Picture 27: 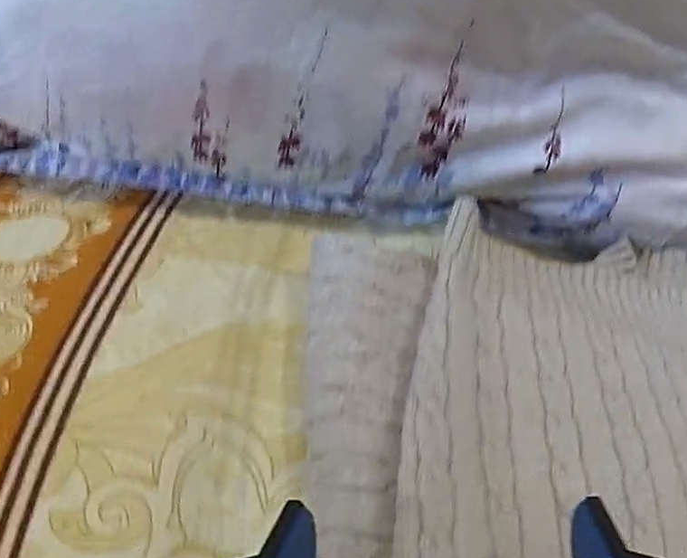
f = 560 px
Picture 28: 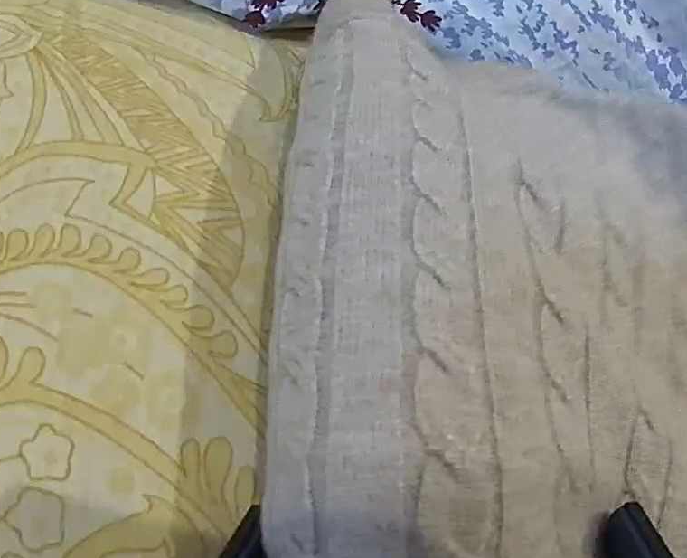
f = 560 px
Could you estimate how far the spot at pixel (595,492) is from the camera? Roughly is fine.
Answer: As far as I can tell, the spot at pixel (595,492) is 11 cm from the camera.
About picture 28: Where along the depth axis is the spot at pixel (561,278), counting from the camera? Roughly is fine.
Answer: Looking through the camera, the spot at pixel (561,278) is about 13 cm away.
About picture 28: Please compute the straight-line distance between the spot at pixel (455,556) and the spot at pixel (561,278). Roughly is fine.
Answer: The spot at pixel (455,556) and the spot at pixel (561,278) are 8 cm apart.
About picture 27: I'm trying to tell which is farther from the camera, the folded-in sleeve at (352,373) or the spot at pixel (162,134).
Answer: Of the folded-in sleeve at (352,373) and the spot at pixel (162,134), the more remote from the camera is the spot at pixel (162,134).
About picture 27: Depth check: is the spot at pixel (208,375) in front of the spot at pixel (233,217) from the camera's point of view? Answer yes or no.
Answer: yes
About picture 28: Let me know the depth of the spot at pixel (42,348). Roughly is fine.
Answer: As far as I can tell, the spot at pixel (42,348) is 10 cm from the camera.
